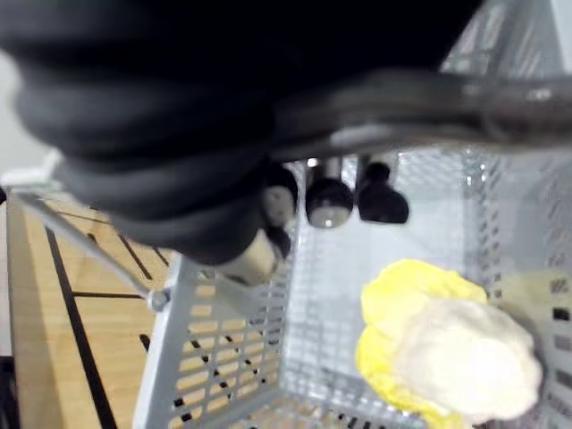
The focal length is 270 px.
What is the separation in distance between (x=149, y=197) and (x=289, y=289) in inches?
11.54

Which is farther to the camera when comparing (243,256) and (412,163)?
(412,163)

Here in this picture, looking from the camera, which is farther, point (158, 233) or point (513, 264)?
point (513, 264)

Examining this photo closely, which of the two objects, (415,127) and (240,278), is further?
(240,278)

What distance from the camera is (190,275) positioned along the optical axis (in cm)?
20.2

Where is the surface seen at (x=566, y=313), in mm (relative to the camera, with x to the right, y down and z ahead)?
(137, 42, 126)

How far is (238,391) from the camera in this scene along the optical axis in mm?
255

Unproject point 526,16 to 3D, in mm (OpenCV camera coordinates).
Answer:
(137, -115, 143)

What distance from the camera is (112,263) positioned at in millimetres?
175

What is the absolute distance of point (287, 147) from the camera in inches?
2.84

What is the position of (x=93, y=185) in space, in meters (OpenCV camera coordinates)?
(-0.039, -0.008, 0.057)

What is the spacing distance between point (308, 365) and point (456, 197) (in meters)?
0.241

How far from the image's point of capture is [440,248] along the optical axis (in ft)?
0.899

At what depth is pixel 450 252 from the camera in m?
0.268

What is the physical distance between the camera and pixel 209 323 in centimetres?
23.4

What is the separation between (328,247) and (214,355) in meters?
0.174

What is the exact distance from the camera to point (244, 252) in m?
0.083

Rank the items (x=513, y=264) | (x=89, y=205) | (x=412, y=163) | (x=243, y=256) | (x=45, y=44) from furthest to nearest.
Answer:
(x=412, y=163) > (x=513, y=264) > (x=243, y=256) > (x=89, y=205) > (x=45, y=44)

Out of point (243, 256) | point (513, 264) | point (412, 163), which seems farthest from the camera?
point (412, 163)

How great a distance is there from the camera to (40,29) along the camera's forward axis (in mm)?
36

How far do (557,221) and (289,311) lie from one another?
0.848ft

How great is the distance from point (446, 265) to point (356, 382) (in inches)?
5.88
